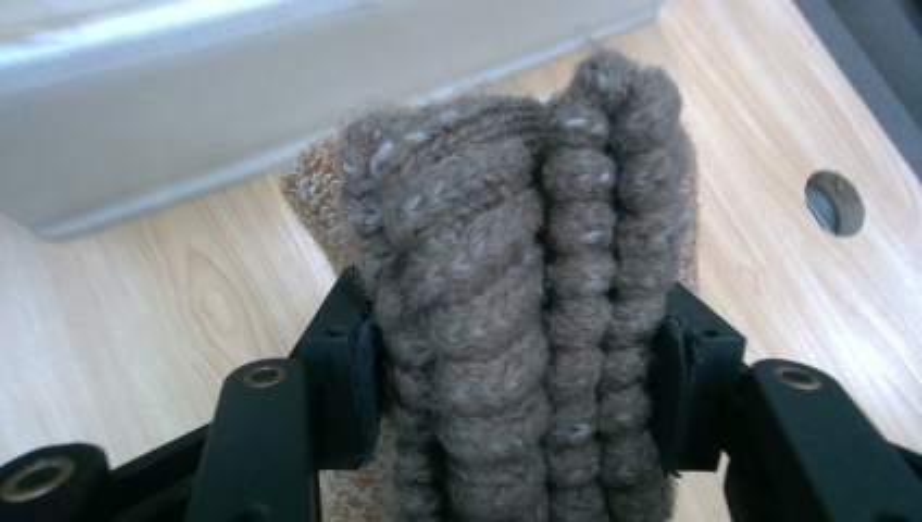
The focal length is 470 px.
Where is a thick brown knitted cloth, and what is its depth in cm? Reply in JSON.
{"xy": [516, 214], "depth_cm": 7.2}
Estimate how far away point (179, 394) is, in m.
0.213
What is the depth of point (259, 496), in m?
0.047
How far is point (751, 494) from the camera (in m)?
0.065
